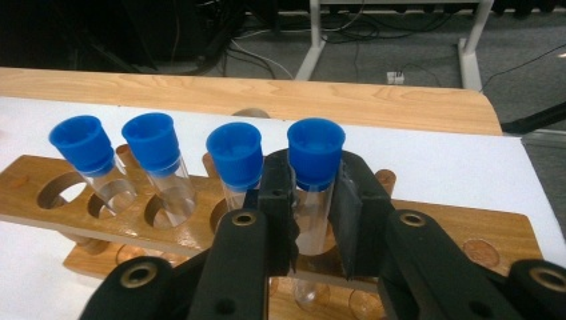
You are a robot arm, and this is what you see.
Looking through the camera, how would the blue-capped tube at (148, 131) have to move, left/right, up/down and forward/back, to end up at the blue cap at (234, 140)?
Right 0.032 m, down 0.004 m, back 0.019 m.

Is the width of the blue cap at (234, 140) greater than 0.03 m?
Nope.

